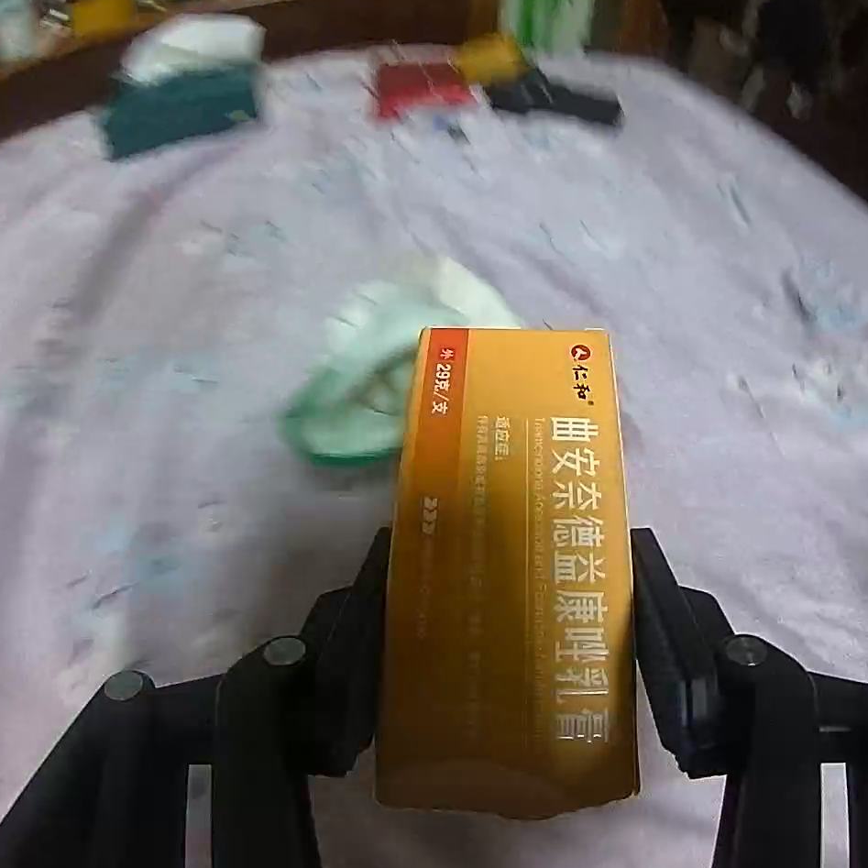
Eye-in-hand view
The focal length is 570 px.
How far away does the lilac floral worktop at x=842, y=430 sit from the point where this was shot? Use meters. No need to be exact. 0.22
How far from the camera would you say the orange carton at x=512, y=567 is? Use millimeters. 101
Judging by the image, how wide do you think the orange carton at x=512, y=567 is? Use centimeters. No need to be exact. 5
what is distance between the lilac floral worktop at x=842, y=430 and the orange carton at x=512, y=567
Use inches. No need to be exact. 8
